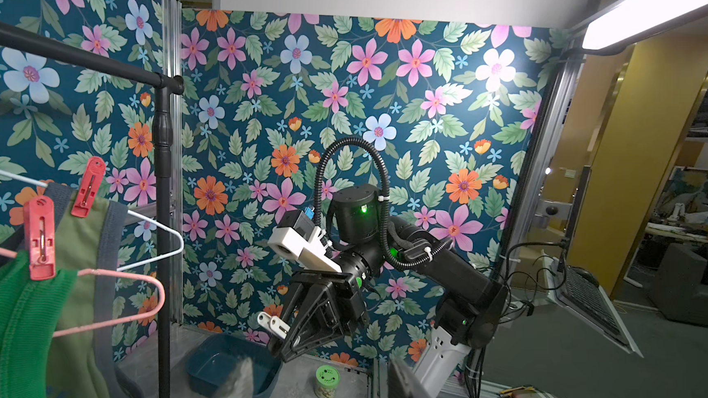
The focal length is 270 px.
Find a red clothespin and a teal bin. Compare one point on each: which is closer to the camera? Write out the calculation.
Red clothespin: pixel (96, 166), depth: about 25.9 cm
Teal bin: pixel (213, 360), depth: about 82.6 cm
Comparison: 25.9 < 82.6
Closer: red clothespin
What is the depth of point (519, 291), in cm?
79.0
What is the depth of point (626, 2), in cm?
45.8
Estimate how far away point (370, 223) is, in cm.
37.6
